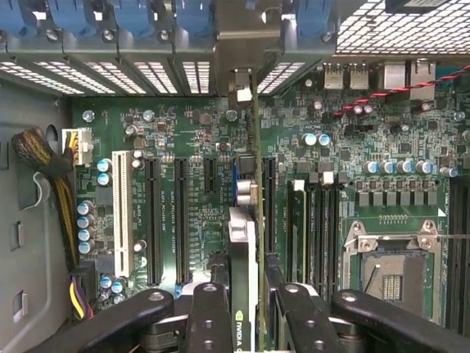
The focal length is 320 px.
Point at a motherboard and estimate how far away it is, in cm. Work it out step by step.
Location: (358, 189)
Endpoints: (76, 187), (449, 197)
Apparent size = sqrt((449 - 76)^2 + (197 - 187)^2) = 373 px
Physical size: about 27.4 cm
Depth = focal length * physical size / apparent size = 320 * 27.4 / 373 = 23.5 cm
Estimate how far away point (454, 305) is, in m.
0.24
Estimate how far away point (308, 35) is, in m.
0.12
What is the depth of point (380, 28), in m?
0.15
